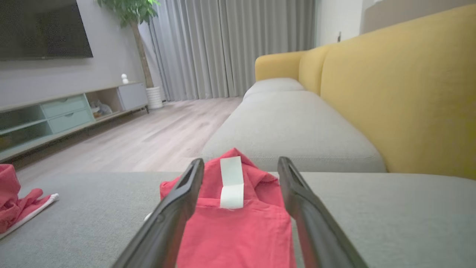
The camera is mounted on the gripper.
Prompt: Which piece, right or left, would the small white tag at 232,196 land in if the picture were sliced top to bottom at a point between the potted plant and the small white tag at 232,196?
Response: right

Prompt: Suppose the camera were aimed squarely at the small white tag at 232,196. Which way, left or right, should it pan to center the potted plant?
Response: left

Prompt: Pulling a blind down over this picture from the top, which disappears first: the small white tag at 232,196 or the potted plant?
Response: the potted plant

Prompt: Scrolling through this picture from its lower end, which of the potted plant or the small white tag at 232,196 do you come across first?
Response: the small white tag

